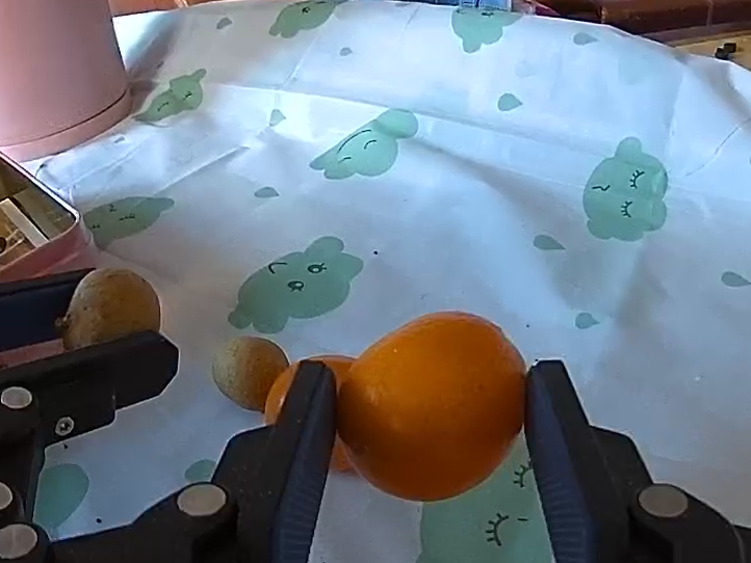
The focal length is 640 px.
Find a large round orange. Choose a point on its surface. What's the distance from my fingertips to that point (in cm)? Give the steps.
Where the fingertips would meet: at (431, 389), depth ≈ 12.9 cm
Large round orange: at (432, 403), depth ≈ 10.9 cm
Ahead = object depth − fingertip depth = 10.9 − 12.9 = -2.0 cm
Right of the fingertips ≈ 0.0 cm
Down from the fingertips ≈ -0.3 cm
Total distance = √(ahead² + right² + down²) = √((-2.0)² + 0.0² + (-0.3)²) = 2.0 cm
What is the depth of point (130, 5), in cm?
147.1
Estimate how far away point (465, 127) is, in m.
0.349
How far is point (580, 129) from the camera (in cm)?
33.4
